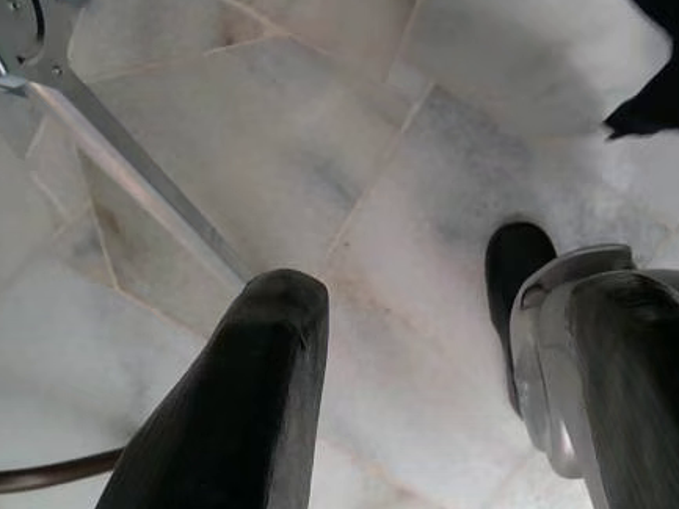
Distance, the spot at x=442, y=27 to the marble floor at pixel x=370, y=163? 14.4 cm
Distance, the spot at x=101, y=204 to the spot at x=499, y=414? 45.2 cm
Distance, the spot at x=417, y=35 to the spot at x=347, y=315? 27.8 cm
